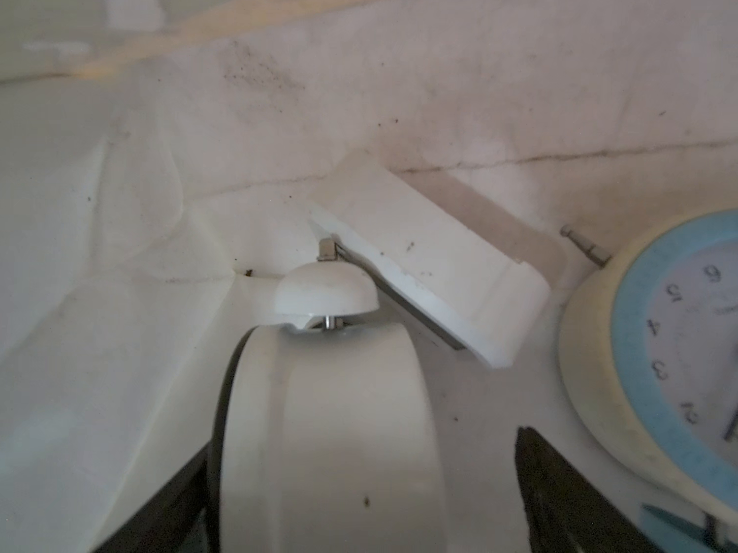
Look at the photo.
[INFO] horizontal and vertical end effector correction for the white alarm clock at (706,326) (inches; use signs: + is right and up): [3.8, 1.1]
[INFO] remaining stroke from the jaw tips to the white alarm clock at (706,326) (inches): 0.6
